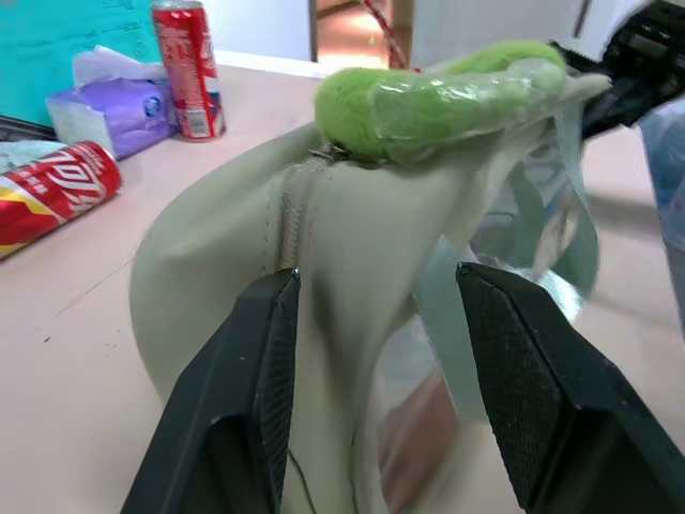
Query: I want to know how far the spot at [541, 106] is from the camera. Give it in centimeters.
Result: About 12.0 cm.
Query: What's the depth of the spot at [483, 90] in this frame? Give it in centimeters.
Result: The spot at [483, 90] sits about 10.5 cm away.
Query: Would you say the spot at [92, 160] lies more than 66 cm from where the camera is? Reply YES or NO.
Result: NO
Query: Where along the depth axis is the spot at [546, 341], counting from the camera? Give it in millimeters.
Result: The camera is 67 mm from the spot at [546, 341].
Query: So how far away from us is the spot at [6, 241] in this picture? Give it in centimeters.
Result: 31.2 cm or so.
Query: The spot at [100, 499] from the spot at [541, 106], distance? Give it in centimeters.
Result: Roughly 24.2 cm in a straight line.
